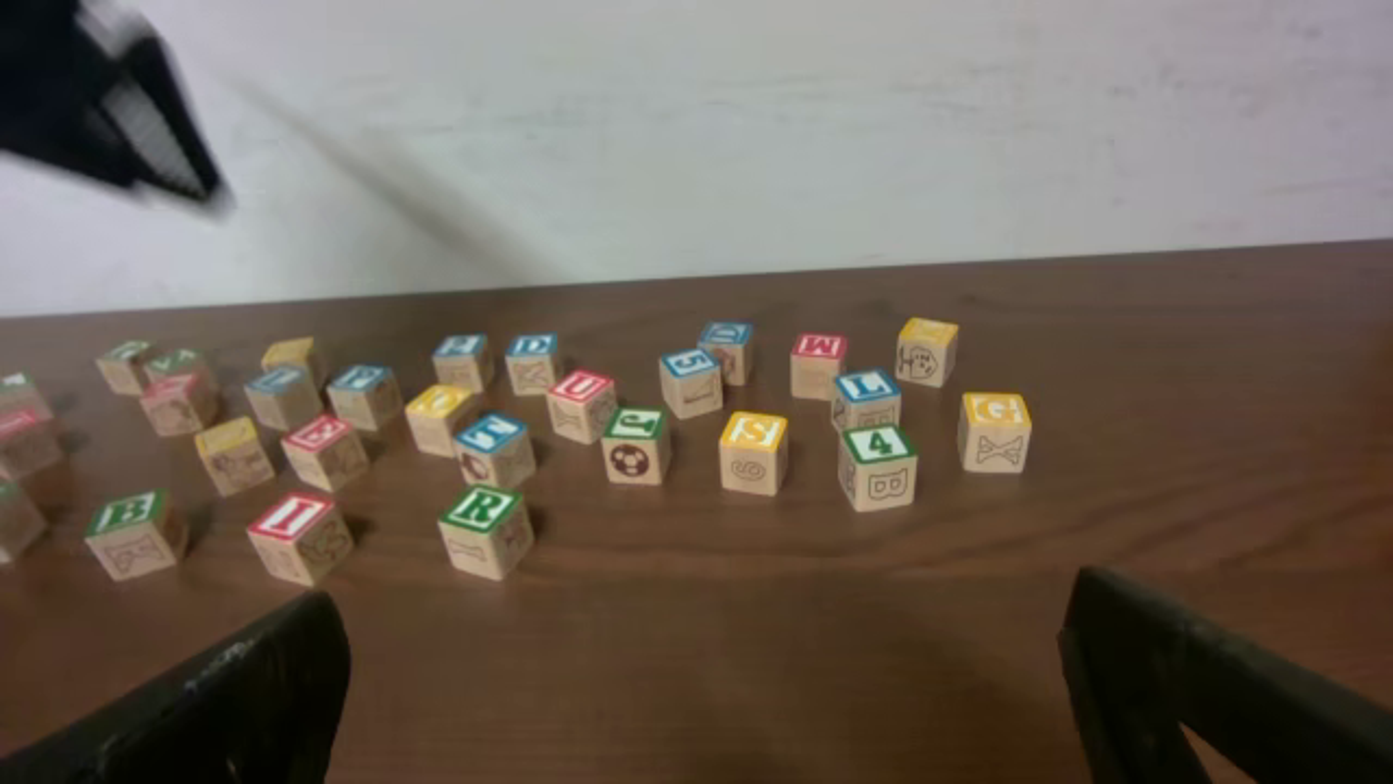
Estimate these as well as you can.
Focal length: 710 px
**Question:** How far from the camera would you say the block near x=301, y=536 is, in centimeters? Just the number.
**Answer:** 32.7

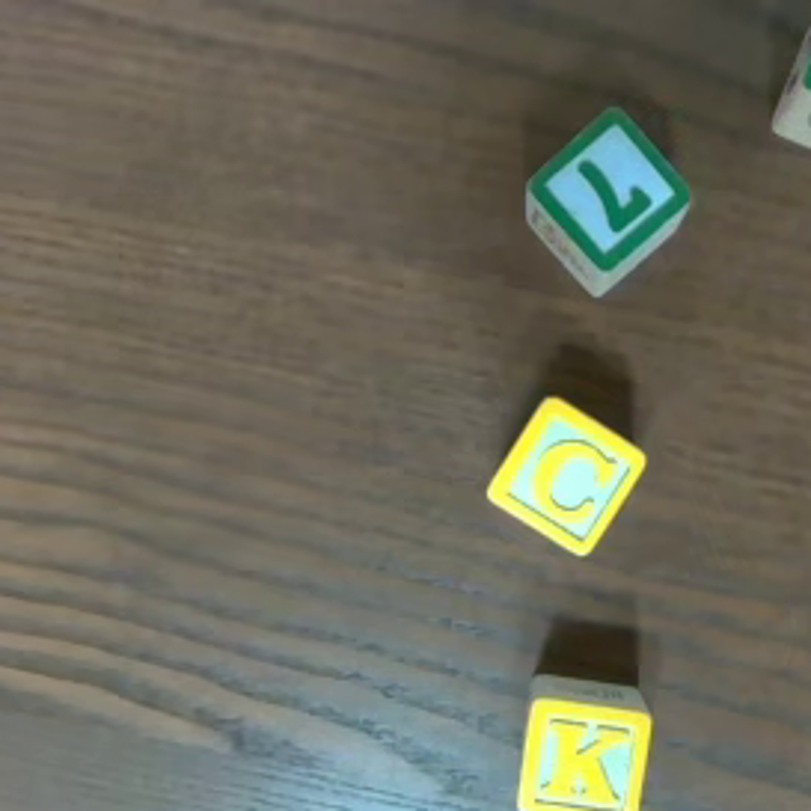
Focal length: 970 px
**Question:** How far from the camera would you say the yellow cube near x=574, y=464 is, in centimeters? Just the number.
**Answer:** 23.5

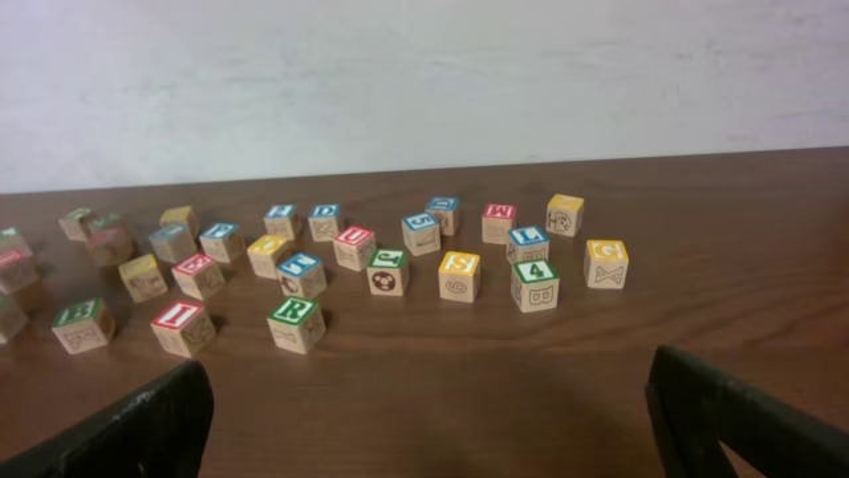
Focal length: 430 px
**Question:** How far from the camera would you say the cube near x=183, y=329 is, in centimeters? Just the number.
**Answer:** 32.7

